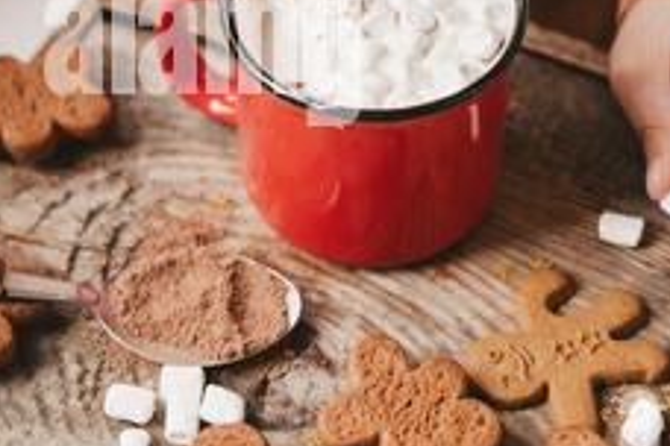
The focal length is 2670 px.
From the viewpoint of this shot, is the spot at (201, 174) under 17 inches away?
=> no
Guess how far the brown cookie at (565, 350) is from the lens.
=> The camera depth at the brown cookie at (565, 350) is 29.7 inches.
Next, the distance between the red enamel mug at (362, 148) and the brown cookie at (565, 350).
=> The red enamel mug at (362, 148) and the brown cookie at (565, 350) sit about 3.3 inches from each other.
